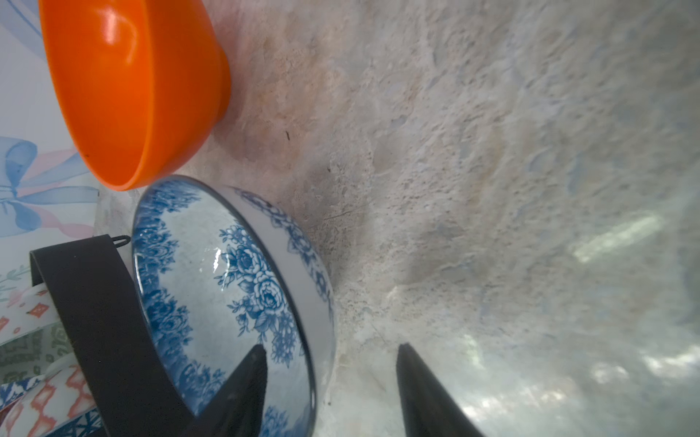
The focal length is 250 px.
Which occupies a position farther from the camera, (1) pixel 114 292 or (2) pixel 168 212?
(1) pixel 114 292

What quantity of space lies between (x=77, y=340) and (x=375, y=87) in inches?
10.37

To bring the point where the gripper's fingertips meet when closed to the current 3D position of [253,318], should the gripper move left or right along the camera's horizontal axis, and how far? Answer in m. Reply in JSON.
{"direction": "left", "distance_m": 0.047}

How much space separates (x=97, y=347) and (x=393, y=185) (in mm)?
246

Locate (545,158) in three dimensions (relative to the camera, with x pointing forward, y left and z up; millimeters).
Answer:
(79, -69, 18)

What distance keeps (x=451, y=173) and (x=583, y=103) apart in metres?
0.04

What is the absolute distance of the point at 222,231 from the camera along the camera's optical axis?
0.14 meters

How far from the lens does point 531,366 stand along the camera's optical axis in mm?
92

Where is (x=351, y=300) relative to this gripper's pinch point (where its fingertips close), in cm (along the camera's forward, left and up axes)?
(3.6, -1.2, 1.0)

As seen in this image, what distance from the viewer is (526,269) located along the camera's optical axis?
0.286 feet

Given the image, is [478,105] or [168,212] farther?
[168,212]

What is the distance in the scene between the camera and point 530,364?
0.09 meters

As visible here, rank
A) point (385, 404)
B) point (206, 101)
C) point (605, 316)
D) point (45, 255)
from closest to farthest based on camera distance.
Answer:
point (605, 316) < point (206, 101) < point (385, 404) < point (45, 255)

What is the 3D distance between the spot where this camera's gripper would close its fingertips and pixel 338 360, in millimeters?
57

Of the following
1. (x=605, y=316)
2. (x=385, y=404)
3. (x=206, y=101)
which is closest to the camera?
(x=605, y=316)

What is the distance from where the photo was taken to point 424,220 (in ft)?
0.34

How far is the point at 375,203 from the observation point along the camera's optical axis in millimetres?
112

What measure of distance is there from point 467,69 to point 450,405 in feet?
0.32

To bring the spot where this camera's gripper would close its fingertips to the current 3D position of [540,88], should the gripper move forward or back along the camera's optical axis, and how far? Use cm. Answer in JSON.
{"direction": "back", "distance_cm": 1.8}

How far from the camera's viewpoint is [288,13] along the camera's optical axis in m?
0.12

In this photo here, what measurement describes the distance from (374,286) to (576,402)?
0.08 meters

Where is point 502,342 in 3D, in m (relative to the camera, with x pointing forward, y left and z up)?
(0.096, -0.067, -0.045)

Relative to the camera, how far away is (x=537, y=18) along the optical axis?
7.3cm

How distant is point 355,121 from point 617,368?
123 mm

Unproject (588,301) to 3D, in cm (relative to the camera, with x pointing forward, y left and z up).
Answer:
(8.0, -8.4, -2.5)

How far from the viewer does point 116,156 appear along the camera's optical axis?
0.14 meters

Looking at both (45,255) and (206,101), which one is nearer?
(206,101)
